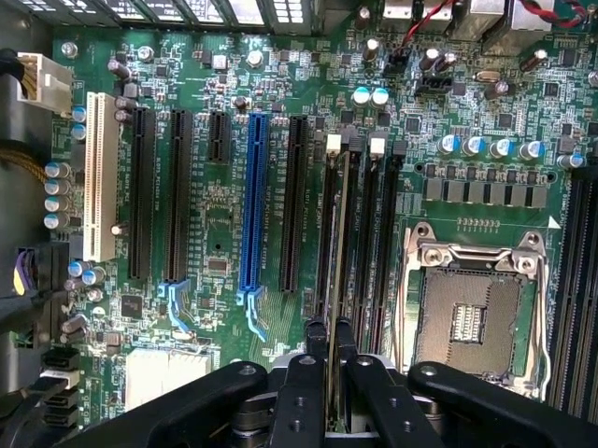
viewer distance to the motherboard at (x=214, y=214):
20 cm
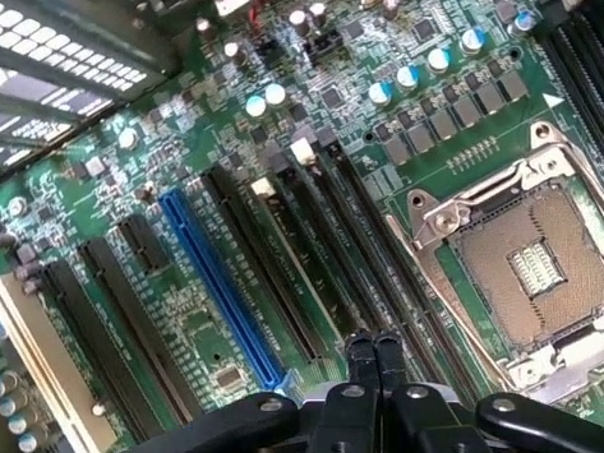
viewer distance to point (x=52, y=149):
22 cm
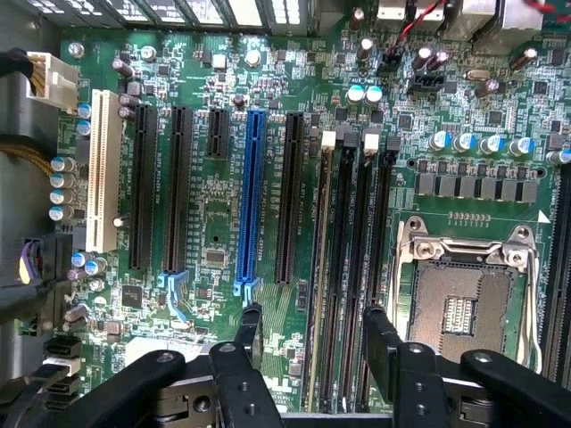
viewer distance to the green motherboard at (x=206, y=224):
20 cm
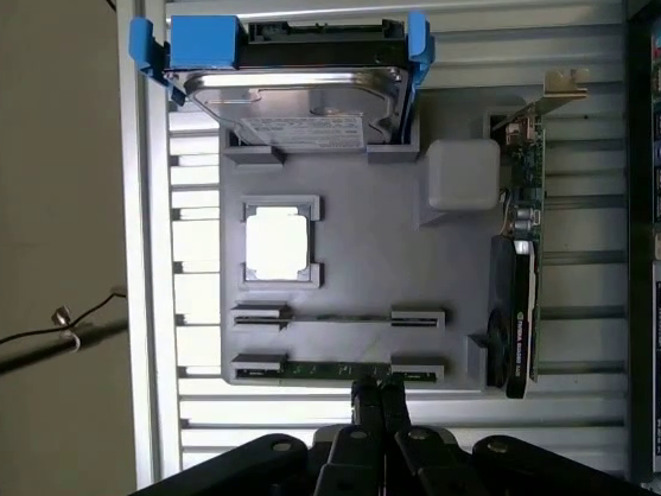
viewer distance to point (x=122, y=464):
129 cm
